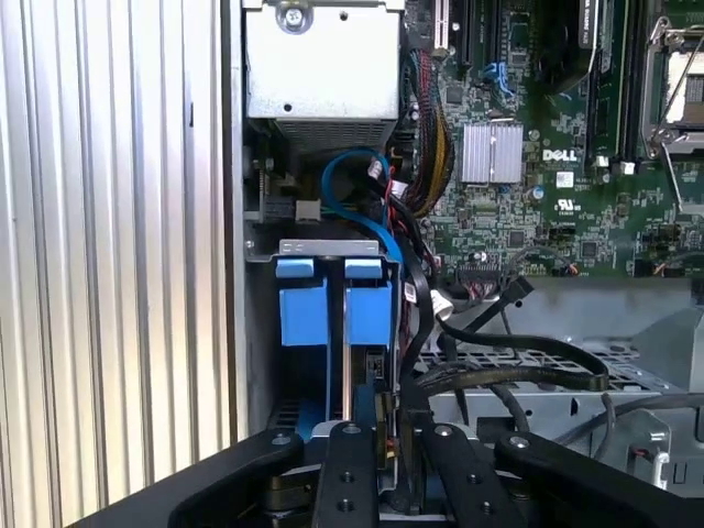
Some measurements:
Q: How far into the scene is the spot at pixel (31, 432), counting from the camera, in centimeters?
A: It's about 35.5 cm away.
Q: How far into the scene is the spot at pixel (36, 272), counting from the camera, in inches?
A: Maybe 13.5 in.
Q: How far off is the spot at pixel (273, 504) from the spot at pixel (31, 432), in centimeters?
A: Just about 36.4 cm.
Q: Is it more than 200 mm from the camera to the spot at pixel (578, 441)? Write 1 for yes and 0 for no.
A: 1
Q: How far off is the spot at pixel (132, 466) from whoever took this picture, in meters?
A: The camera is 0.361 m from the spot at pixel (132, 466).
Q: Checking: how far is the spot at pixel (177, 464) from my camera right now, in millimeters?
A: Estimated at 363 mm.
